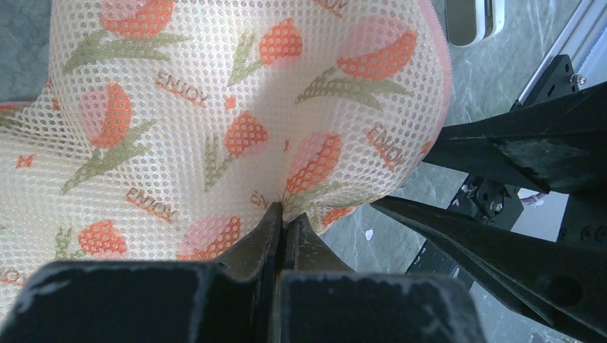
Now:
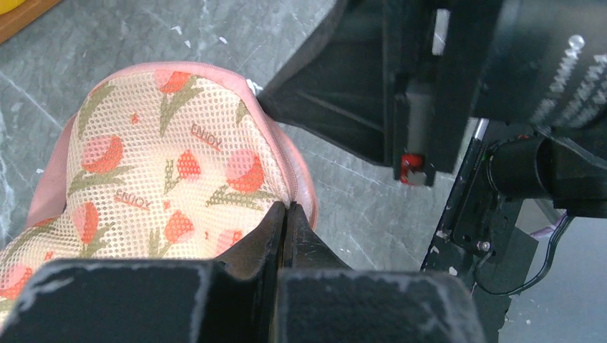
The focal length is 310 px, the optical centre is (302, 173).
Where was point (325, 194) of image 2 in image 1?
hidden
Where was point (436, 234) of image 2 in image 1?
[462, 187]
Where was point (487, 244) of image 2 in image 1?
[500, 206]
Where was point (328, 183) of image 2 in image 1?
hidden
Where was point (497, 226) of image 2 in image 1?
[510, 192]
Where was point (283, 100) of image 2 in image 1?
moved
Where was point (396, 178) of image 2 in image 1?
moved
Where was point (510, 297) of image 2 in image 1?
hidden
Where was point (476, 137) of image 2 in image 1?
[519, 101]
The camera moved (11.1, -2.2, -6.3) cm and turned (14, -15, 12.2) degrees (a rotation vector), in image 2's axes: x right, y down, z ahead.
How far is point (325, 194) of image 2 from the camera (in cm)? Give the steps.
In image 1: hidden, so can't triangulate
Estimated depth ≈ 29.9 cm
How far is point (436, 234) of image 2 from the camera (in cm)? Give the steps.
In image 1: (462, 187)
Lens distortion: small
Corrected for the turn = (462, 187) rotated by (-14, 15, -12.2) degrees = (600, 223)
Disparity in x = 600 - 436 = 164 px
Pixels from centre = 600 - 302 = 298 px
Depth = (focal length · move right - pixels from centre · move ahead) / disparity = (310 · 11.1 - 298 · (-6.3)) / 164 = (3441 - (-1877.4)) / 164 = 5318.4 / 164 = 32.4 cm
